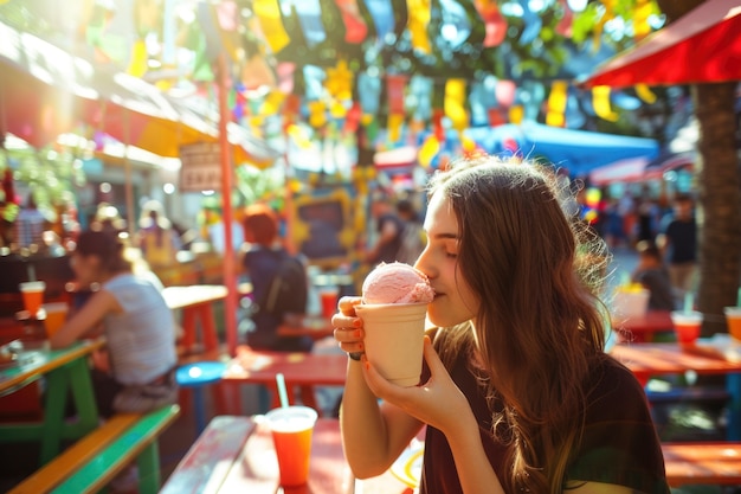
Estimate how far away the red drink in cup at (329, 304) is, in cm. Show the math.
Edges: (328, 287), (328, 319)
Physical span ≈ 28.6 cm
Span in pixels = 319 - 287 = 32 px
Focal length ≈ 540 px
Distance from the camera = focal length * physical span / span in pixels = 540 * 28.6 / 32 = 482.6 cm
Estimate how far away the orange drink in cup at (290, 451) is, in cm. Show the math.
Edges: (287, 407), (306, 483)
Physical span ≈ 25.1 cm
Span in pixels = sqrt((306 - 287)^2 + (483 - 407)^2) = 78 px
Distance from the camera = focal length * physical span / span in pixels = 540 * 25.1 / 78 = 173.8 cm
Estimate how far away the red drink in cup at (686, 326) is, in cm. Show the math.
Edges: (686, 310), (686, 346)
Physical span ≈ 22.5 cm
Span in pixels = 346 - 310 = 36 px
Distance from the camera = focal length * physical span / span in pixels = 540 * 22.5 / 36 = 337.5 cm
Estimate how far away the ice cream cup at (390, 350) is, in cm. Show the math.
Edges: (398, 304), (398, 385)
Physical span ≈ 18.5 cm
Span in pixels = 385 - 304 = 81 px
Distance from the camera = focal length * physical span / span in pixels = 540 * 18.5 / 81 = 123.3 cm
